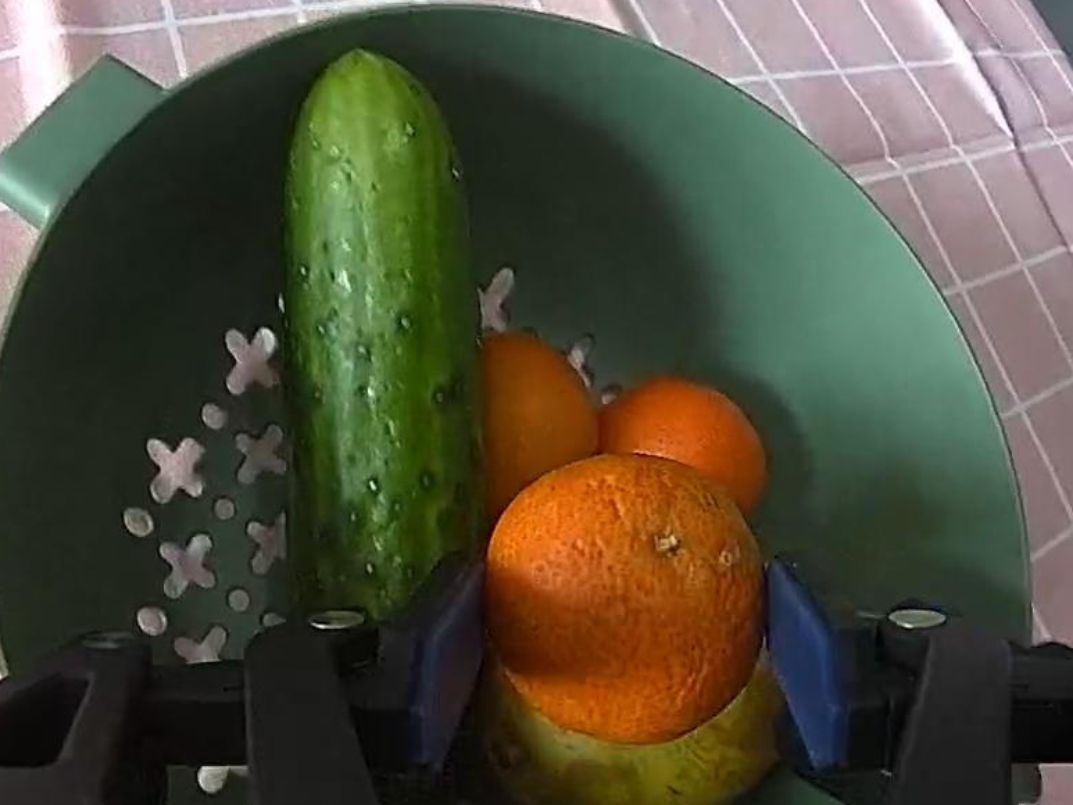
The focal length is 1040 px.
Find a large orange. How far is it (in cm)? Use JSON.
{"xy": [618, 566], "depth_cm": 14.2}
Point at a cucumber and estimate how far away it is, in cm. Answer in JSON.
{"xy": [379, 285], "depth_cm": 17.5}
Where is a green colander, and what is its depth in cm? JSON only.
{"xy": [665, 228], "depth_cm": 24.5}
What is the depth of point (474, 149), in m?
0.223
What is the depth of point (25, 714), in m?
0.077
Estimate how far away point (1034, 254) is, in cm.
37.8
